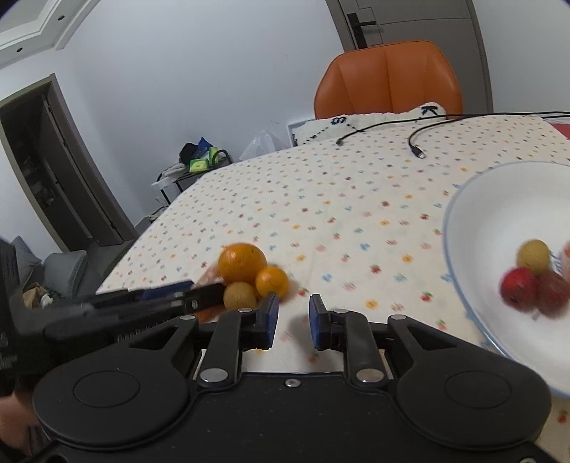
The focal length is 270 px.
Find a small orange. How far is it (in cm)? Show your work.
Location: (271, 279)
Opposite edges: (255, 280), (288, 284)
Apparent size = √((288 − 255)² + (284 − 280)²) = 33 px
Real size ≈ 2.4 cm
Depth = focal length × real size / apparent size = 270 × 2.4 / 33 = 19.6 cm
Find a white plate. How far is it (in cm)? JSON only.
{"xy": [511, 204], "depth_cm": 15.8}
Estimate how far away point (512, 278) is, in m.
0.11
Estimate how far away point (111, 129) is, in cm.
190.4
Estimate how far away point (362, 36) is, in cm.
116.2
